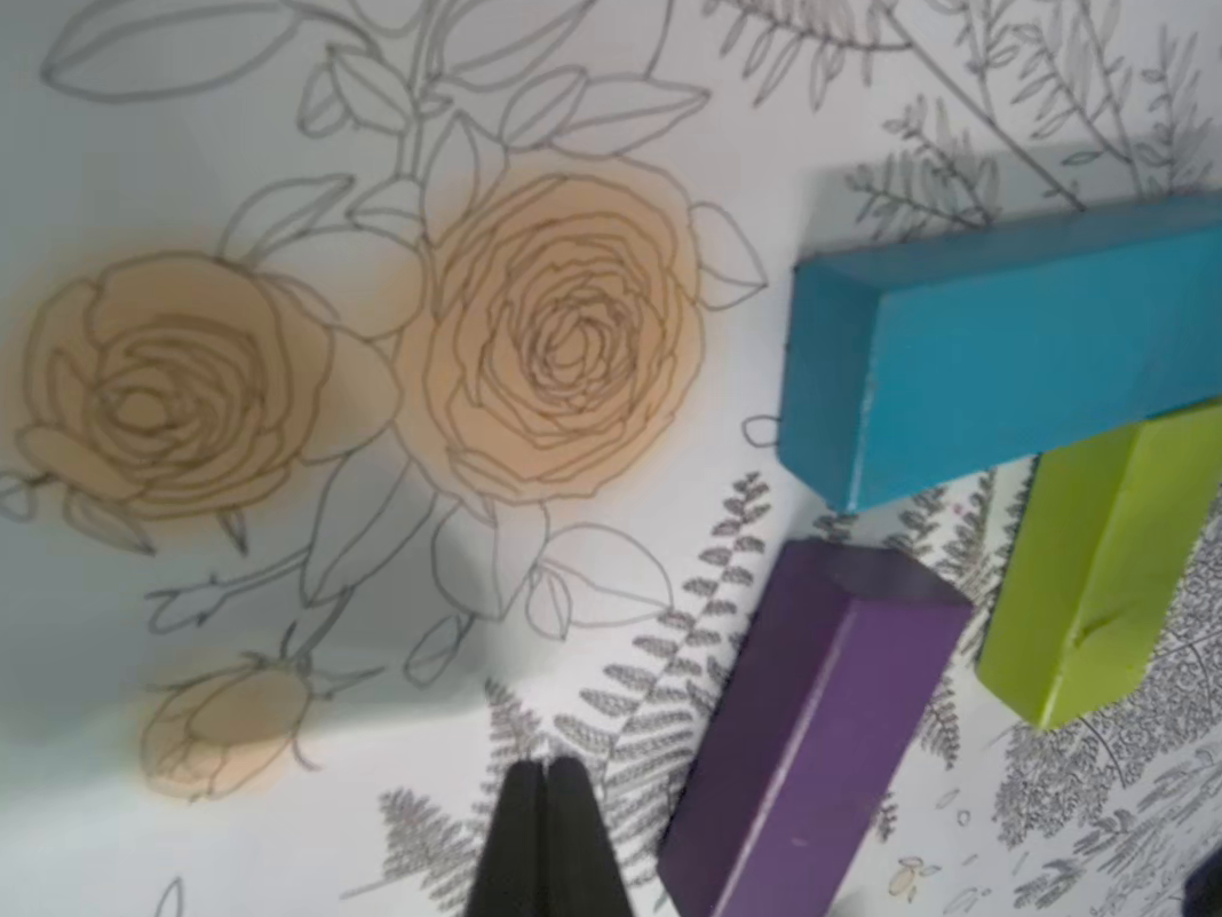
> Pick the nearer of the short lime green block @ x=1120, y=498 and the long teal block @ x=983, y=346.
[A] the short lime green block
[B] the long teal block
B
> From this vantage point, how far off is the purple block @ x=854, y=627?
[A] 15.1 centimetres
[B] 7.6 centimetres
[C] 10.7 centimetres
C
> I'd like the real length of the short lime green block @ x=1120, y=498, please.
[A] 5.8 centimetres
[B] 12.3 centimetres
A
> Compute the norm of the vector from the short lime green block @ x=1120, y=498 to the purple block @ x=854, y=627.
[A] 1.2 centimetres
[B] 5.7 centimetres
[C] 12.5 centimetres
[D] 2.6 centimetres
B
